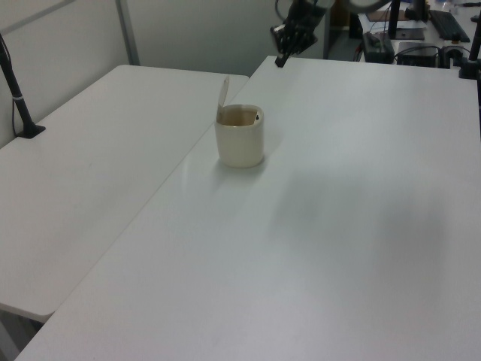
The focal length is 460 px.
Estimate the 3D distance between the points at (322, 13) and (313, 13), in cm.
2.4
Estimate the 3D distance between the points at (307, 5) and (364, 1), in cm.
16.2
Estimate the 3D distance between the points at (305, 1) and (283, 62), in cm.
16.0
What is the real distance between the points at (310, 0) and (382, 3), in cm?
17.8
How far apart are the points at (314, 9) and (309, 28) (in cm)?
7.2
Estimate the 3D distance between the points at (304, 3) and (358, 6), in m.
0.15
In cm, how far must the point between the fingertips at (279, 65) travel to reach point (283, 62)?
1.8
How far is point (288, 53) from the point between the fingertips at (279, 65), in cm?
4.2
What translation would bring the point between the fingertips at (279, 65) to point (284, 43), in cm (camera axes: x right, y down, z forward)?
0.9, -4.0, -3.6
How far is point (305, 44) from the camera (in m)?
1.07
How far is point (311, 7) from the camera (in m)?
0.97
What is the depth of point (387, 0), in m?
0.83
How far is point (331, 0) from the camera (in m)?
0.96
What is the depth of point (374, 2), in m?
0.84
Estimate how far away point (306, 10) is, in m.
0.97
